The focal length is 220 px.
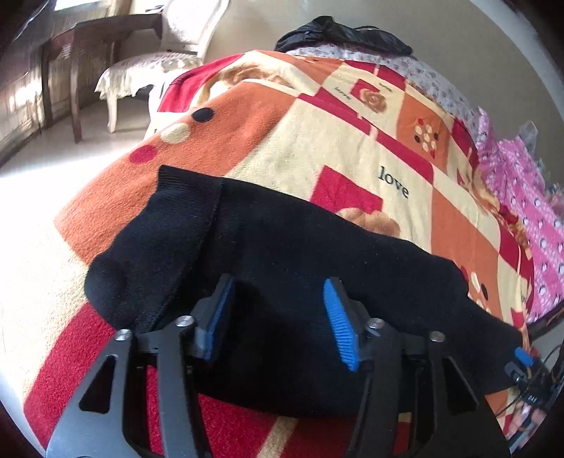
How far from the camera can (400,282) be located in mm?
142

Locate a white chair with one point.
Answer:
[159,60]

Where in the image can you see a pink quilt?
[529, 211]

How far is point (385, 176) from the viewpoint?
267mm

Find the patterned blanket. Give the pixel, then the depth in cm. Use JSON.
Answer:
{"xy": [353, 148], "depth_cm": 27.5}

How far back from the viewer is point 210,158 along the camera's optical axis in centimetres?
20.7

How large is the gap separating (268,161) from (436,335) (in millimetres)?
219

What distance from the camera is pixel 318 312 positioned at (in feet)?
0.393

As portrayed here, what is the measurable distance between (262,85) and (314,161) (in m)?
0.173

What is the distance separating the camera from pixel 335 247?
14.4 centimetres

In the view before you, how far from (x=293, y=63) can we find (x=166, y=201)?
604 millimetres

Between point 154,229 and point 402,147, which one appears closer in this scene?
point 154,229

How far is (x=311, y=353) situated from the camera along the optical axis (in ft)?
0.349

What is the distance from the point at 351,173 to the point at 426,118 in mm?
668

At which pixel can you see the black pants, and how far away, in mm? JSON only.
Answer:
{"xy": [300, 254], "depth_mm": 136}

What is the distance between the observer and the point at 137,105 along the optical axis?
119.7 cm

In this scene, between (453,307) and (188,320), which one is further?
(453,307)

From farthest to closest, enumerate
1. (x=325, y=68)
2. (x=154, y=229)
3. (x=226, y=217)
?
(x=325, y=68) → (x=226, y=217) → (x=154, y=229)

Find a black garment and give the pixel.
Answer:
(338, 35)

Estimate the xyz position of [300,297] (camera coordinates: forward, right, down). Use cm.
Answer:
(12.3, 1.2, 4.0)

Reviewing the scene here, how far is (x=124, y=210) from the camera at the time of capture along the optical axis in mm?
139

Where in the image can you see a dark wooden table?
(86,42)

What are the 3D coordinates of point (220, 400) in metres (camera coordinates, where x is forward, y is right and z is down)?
(0.085, -0.031, 0.090)
